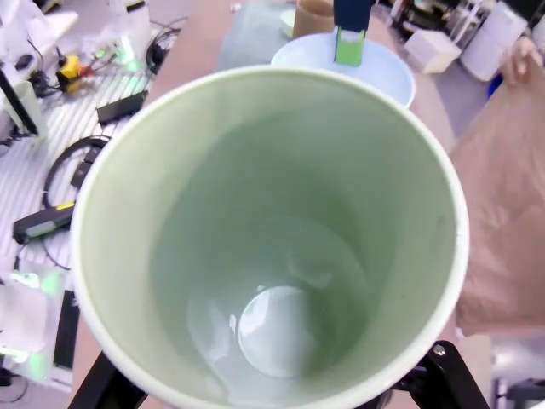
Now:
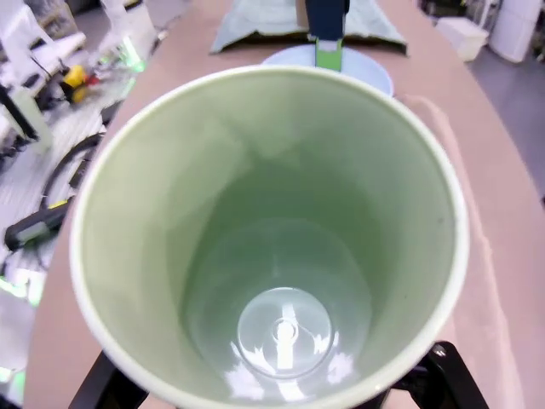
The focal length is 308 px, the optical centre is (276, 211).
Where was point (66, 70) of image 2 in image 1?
[63, 60]
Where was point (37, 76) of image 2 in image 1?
[30, 57]
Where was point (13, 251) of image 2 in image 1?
[23, 245]
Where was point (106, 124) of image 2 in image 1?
[104, 125]
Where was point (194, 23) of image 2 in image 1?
[194, 42]
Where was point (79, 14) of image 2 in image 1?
out of view
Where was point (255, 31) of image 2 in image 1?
hidden
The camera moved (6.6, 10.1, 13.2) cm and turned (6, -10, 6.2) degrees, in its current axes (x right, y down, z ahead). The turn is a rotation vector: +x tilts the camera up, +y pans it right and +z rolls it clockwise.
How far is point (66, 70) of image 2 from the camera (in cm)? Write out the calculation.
Match in image 1: (63, 60)
Lens distortion: too large to triangulate
Depth by eye ≈ 64.6 cm
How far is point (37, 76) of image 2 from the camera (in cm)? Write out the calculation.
Match in image 1: (30, 57)
Lens distortion: too large to triangulate
Depth by eye ≈ 69.7 cm
